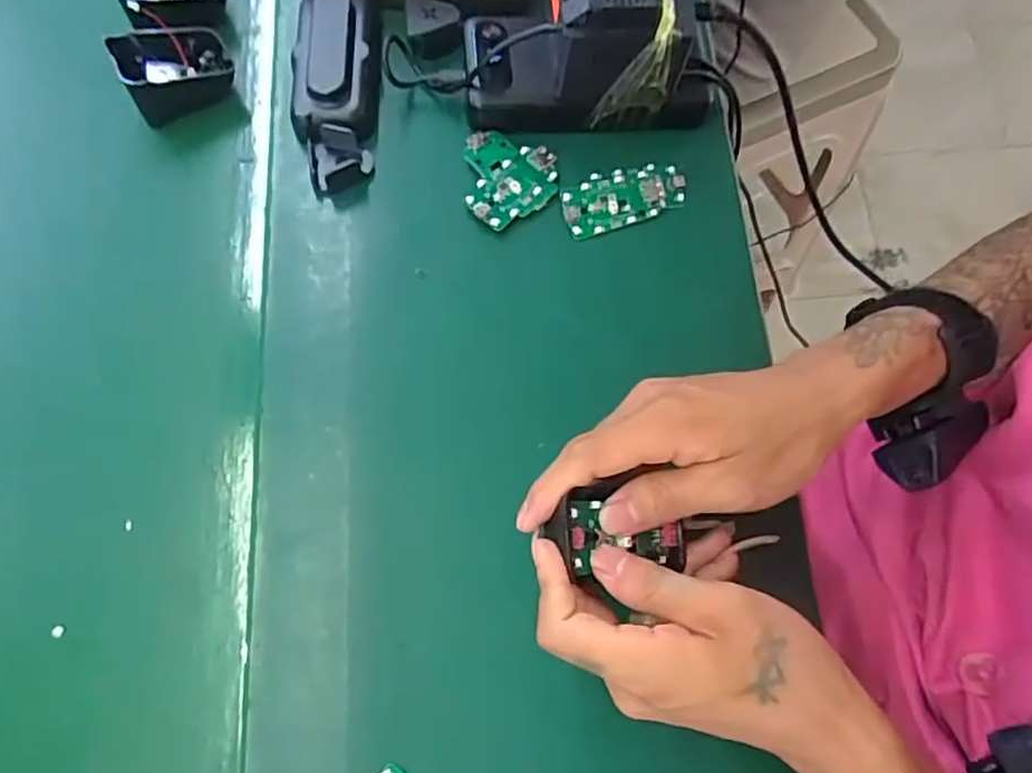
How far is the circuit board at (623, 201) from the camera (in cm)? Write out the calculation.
Opposite edges: (562, 214), (685, 178)
Physical size ≈ 8.0 cm
Size in pixels = √((685 − 562)² + (214 − 178)²) = 128 px
Focal length ≈ 670 px
Depth = focal length × physical size / size in pixels = 670 × 8.0 / 128 = 41.9 cm
